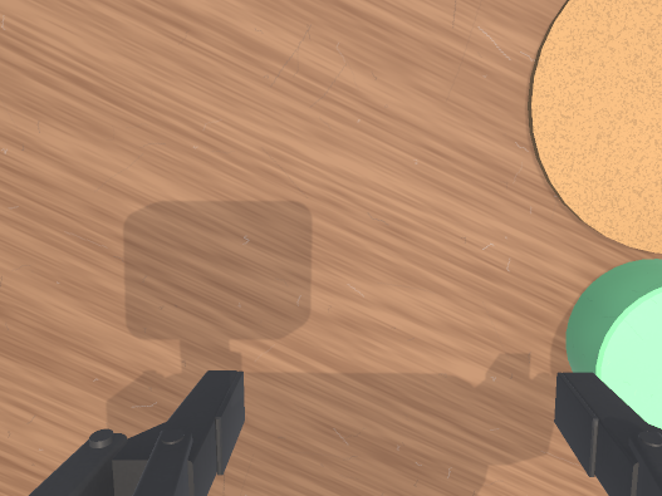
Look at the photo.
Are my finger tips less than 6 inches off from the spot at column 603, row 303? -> yes
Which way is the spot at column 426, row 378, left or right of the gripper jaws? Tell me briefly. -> Right, that's it.
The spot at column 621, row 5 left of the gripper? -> no
